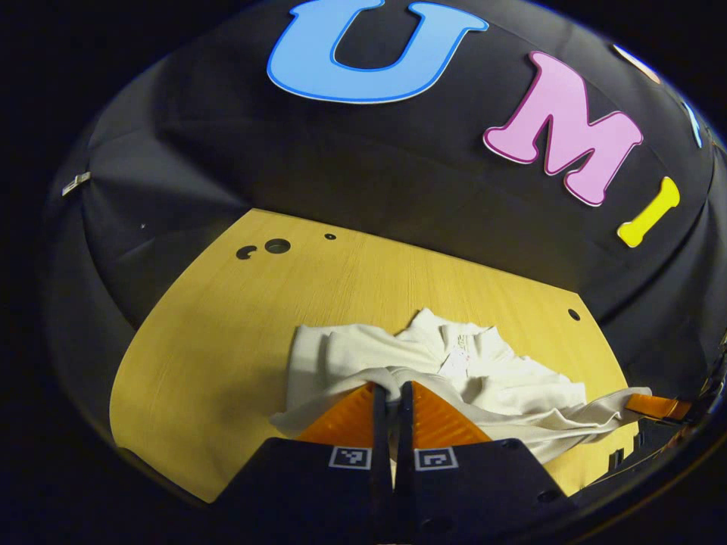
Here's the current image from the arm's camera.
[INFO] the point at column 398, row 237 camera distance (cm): 58.0
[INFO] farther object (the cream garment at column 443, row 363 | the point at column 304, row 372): cream garment at column 443, row 363
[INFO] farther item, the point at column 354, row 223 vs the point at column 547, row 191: point at column 354, row 223
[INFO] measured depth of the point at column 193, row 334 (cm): 29.1
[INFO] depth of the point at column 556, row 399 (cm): 26.2
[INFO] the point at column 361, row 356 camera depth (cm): 31.5
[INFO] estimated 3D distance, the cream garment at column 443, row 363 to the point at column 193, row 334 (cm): 38.8
